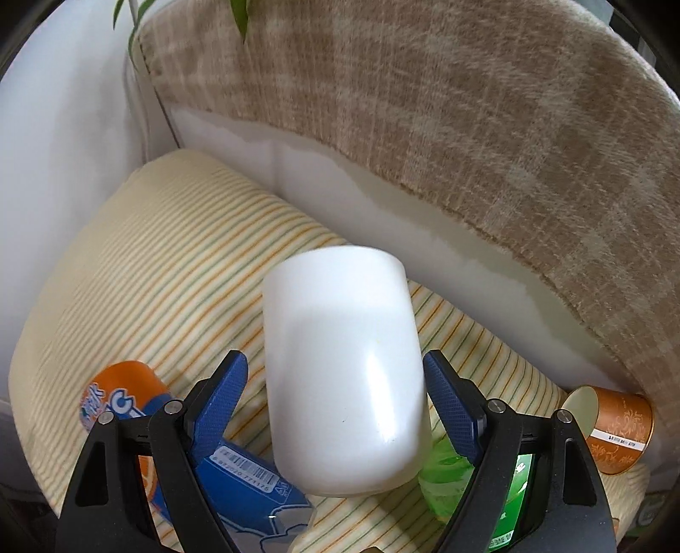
Between the spot at pixel (368, 97) and the spot at pixel (261, 169), which is nearer the lens? the spot at pixel (368, 97)
Estimate the camera's range to the spot at pixel (366, 356). roughly 3.2 inches
How much extra distance from the camera does the spot at pixel (259, 257) have compared with the spot at pixel (381, 401)? roughly 4.1 inches
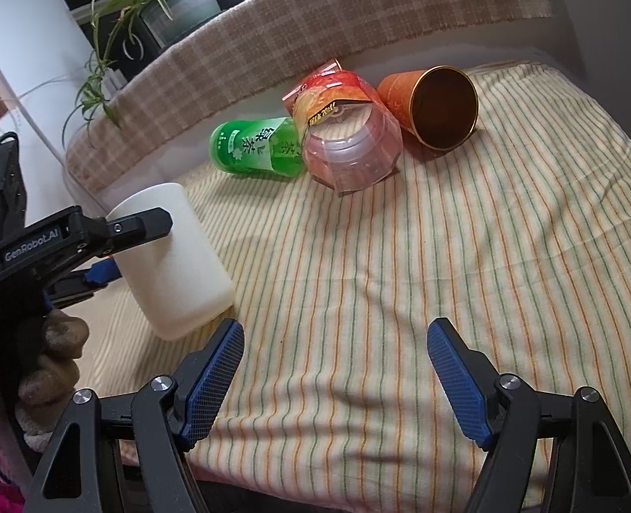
Between the spot at pixel (315, 413) and the spot at pixel (493, 118), which is nearer the lens? the spot at pixel (315, 413)
Estimate the camera's range to the spot at pixel (478, 25). roughly 9.7 inches
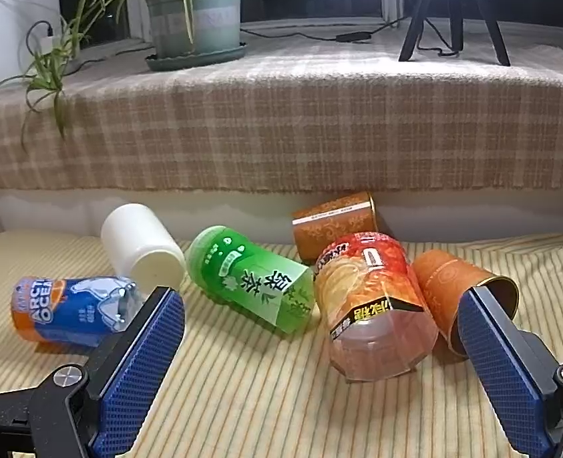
Between the spot at pixel (413, 437) and the spot at pixel (376, 113), which is nearer the lens? the spot at pixel (413, 437)
Estimate the camera's range to the spot at pixel (467, 201). roughly 16.3 inches
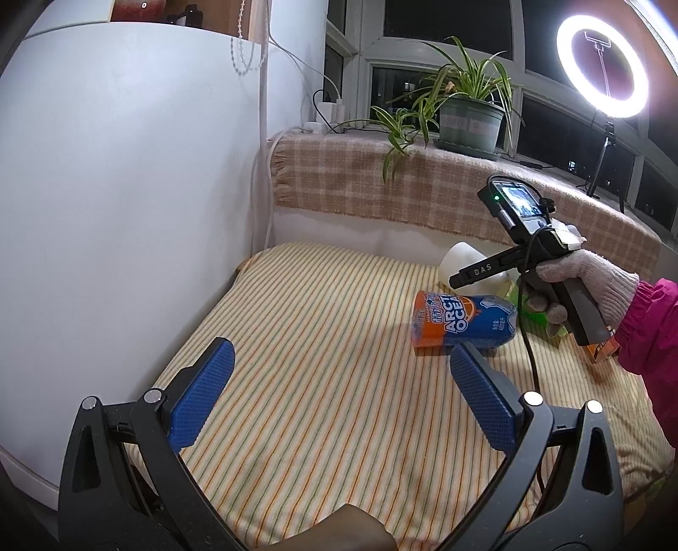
Between the spot at pixel (198, 352) and the spot at pixel (252, 279), which is nearer the lens? the spot at pixel (198, 352)
Estimate the camera's range to the spot at pixel (213, 274). roughly 15.0 inches
